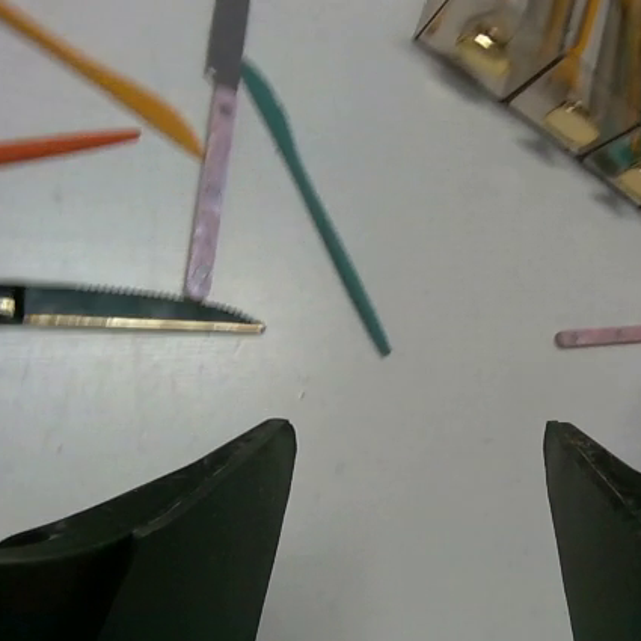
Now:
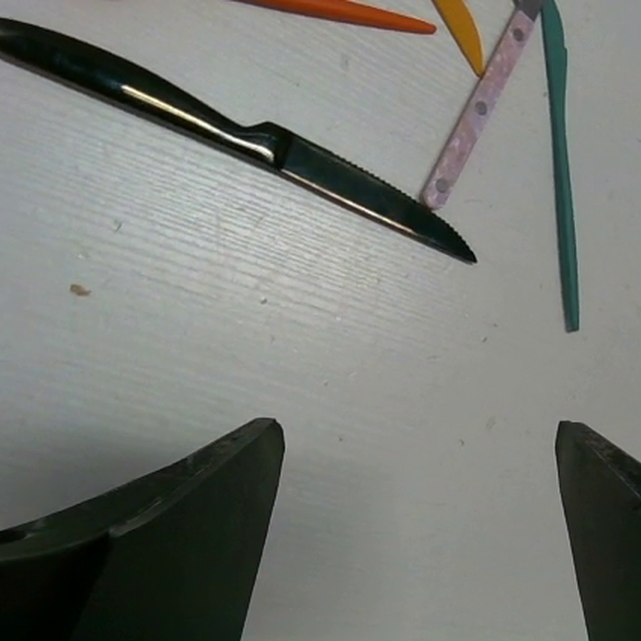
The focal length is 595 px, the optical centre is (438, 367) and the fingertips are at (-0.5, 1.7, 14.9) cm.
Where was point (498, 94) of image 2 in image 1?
[226, 169]
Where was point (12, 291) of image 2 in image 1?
out of view
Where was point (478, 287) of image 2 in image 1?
[277, 351]
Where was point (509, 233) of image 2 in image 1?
[287, 290]
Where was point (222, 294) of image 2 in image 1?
[12, 460]
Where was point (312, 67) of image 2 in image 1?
[24, 211]
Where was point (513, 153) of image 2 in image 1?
[264, 216]
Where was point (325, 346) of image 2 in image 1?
[141, 467]
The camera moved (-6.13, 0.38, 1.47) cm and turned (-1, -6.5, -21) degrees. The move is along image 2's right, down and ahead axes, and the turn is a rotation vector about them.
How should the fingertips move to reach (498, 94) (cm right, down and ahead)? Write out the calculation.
In image 1: (226, 169)
Lens distortion: small
With the camera's turn undone = (226, 169) rotated by (1, 6.5, 21) degrees = (381, 113)
Disparity in x = 381 - 498 = -117 px
Pixels from centre = 381 - 438 = -57 px
Depth = (focal length * move right - pixels from centre * move ahead) / disparity = (595 * (-6.13) - (-57) * 1.47) / (-117) = (-3647.35 - (-83.79)) / (-117) = -3563.56 / (-117) = 30.5 cm
Right of the camera = (x - centre x) * depth / focal length = (498 - 438) * 30.5 / 595 = 3.1 cm
Down from the camera = (y - centre y) * depth / focal length = (94 - 367) * 30.5 / 595 = -14.0 cm
Offset = (right, down, depth) - fingertips = (3.1, -14.0, 30.5) - (-0.5, 1.7, 14.9) = (3.6, -15.7, 15.6) cm
Between the fingers? no
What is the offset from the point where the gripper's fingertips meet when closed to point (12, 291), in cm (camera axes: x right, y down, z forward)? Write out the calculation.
In image 1: out of view, so can't triangulate
Estimated depth ≈ 22.1 cm
Right of the camera ≈ -16.1 cm
Down from the camera ≈ -2.9 cm
Offset = (right, down, depth) - fingertips = (-16.1, -2.9, 22.1) - (-0.5, 1.7, 14.9) = (-15.6, -4.6, 7.2) cm
Between the fingers? no
